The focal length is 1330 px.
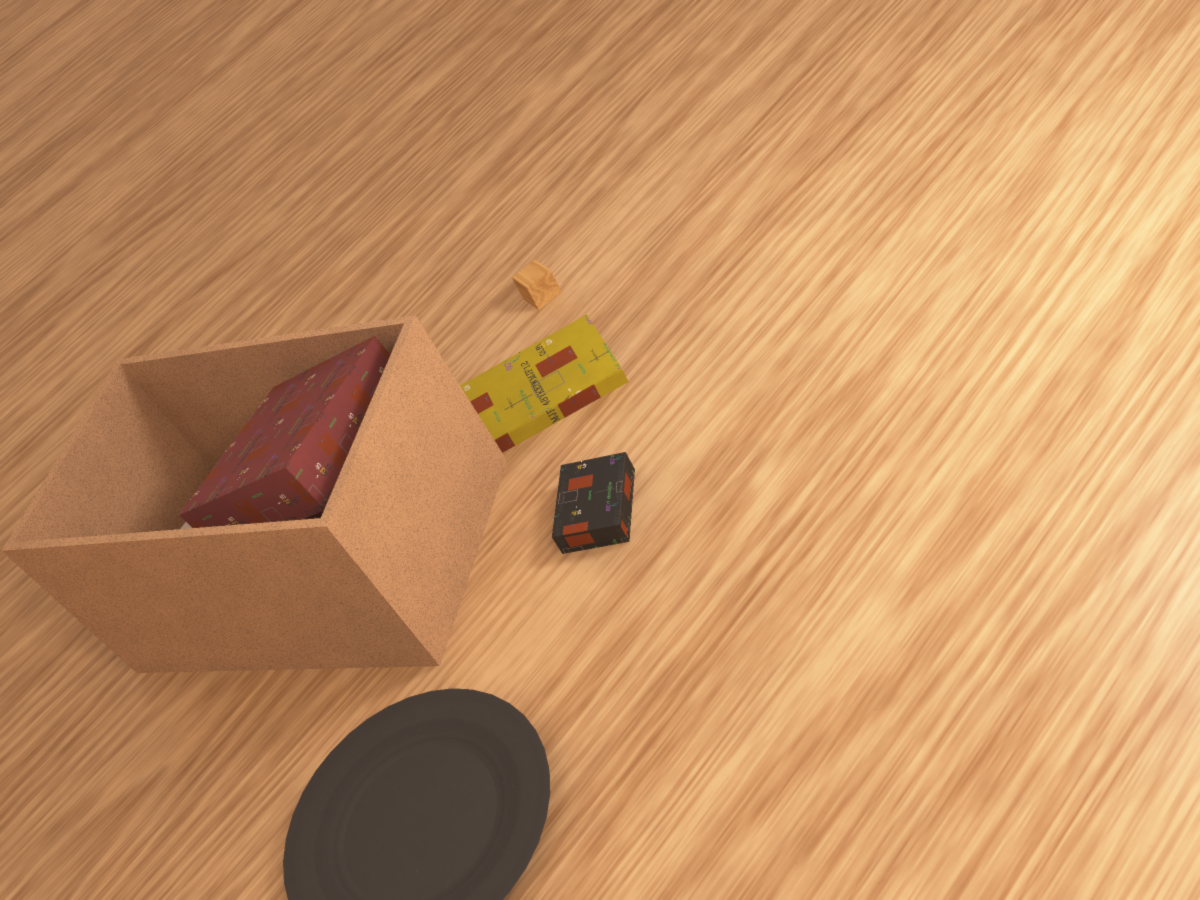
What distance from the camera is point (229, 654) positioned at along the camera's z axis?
1.353 m

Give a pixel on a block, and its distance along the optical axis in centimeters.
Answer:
[536,284], 158.2 centimeters

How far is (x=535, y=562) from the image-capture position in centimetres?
132.4

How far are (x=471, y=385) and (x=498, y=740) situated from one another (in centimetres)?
47.6

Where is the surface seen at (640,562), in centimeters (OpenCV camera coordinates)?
(3.9, 10.8, 127.3)

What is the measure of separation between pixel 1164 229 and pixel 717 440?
48.6 centimetres

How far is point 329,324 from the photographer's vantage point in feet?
5.740

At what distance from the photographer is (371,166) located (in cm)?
199.5

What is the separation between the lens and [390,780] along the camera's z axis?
3.948 ft

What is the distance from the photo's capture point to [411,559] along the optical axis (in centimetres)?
124.9

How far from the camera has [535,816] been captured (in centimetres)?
111.0

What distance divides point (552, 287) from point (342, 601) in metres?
0.533

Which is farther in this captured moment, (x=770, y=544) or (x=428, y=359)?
(x=428, y=359)

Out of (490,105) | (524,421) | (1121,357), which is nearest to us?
(1121,357)

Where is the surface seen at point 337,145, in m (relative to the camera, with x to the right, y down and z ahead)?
(-0.411, -0.477, 2.082)

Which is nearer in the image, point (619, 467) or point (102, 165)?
point (619, 467)

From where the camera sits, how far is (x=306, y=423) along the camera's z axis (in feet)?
4.013

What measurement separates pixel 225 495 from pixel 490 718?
31.5 centimetres
